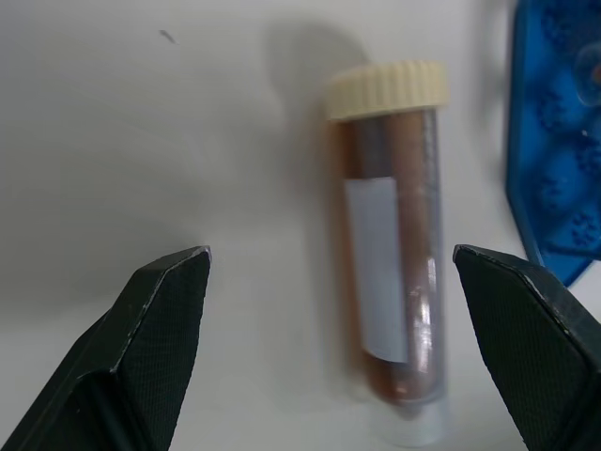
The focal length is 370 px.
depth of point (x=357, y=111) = 10 cm
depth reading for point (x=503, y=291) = 8 cm
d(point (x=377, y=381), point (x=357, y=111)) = 9 cm
